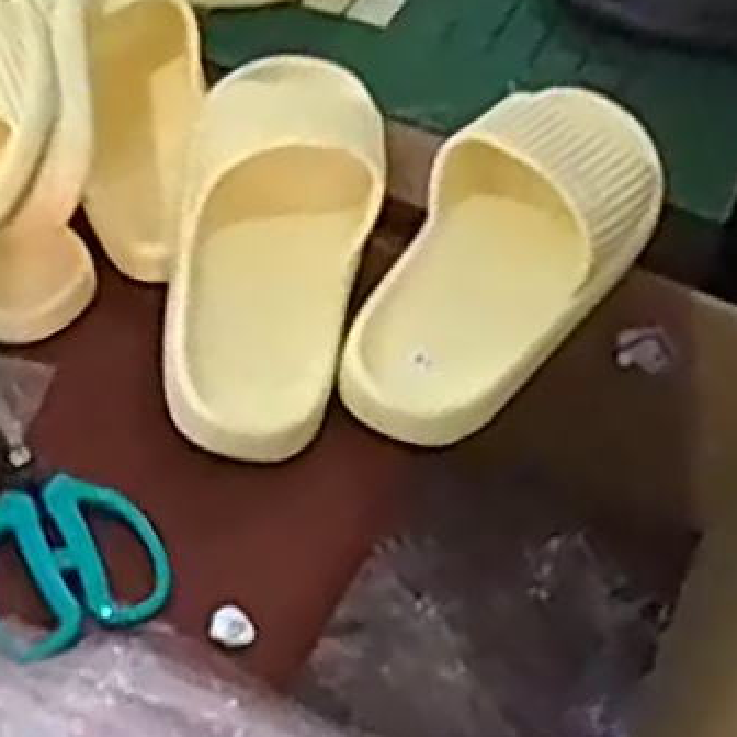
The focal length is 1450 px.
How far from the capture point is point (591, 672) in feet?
3.478

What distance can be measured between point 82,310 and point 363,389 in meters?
0.160

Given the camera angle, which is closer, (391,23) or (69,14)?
(69,14)

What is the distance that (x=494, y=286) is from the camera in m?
0.764

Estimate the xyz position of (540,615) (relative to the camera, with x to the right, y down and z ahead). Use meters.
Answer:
(0.121, 0.174, 1.055)

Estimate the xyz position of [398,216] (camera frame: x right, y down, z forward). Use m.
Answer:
(0.016, -0.085, 0.802)

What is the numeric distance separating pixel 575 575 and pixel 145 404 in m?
0.431

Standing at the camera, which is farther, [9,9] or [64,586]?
[9,9]

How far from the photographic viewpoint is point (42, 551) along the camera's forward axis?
2.160 feet

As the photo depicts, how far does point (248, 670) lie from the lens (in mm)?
634

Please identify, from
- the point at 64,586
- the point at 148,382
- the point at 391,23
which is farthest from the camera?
the point at 391,23

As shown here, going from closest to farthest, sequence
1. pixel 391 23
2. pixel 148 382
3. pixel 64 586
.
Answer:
pixel 64 586
pixel 148 382
pixel 391 23

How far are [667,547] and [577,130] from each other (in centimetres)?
36.0

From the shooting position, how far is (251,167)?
2.434 ft

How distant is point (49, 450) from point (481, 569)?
0.438m

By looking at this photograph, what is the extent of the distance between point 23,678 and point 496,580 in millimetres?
518

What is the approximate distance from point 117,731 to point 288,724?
0.072 metres

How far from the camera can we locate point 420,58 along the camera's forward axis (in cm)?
93.3

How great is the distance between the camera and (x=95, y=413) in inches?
28.16

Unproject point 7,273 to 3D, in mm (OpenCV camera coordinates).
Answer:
(-186, -49, 737)

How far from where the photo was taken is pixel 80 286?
75.9 centimetres

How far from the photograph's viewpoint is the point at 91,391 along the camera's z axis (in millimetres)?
726
